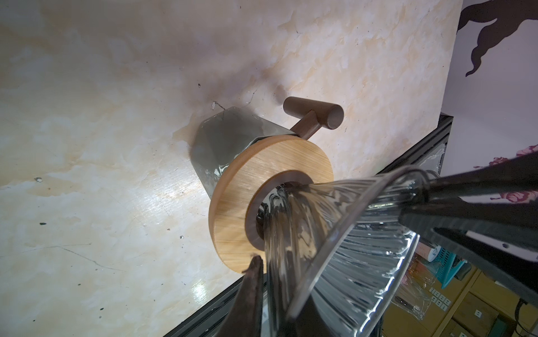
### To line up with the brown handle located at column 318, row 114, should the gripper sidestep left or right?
right

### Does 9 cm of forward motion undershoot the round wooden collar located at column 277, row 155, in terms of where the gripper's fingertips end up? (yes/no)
no

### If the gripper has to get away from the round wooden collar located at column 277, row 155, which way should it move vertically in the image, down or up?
down

